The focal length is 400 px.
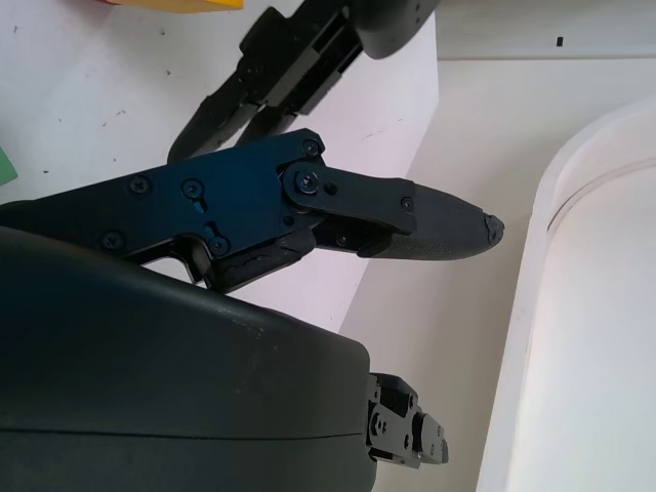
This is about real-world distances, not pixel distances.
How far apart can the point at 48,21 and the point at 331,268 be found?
0.534m

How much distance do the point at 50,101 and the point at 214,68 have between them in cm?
14.6

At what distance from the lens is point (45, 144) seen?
0.768 ft

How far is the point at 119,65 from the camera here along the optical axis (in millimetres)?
266

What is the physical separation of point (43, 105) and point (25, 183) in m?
0.046

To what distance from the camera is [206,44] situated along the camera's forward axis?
33.1 cm

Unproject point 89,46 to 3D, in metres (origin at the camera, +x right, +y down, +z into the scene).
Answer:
(-0.152, -0.123, 0.246)

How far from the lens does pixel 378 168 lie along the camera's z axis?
0.819m

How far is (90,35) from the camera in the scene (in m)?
0.245

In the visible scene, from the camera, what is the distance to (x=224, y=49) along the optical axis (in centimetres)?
35.2

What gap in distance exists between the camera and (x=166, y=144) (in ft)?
1.036

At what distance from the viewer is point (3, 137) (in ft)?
0.704

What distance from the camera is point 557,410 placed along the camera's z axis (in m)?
0.668

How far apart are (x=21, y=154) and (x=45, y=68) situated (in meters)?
0.051

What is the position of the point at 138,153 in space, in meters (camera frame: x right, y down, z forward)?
(-0.145, -0.069, 0.294)

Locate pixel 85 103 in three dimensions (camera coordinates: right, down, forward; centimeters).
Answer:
(-15.7, -9.0, 25.0)
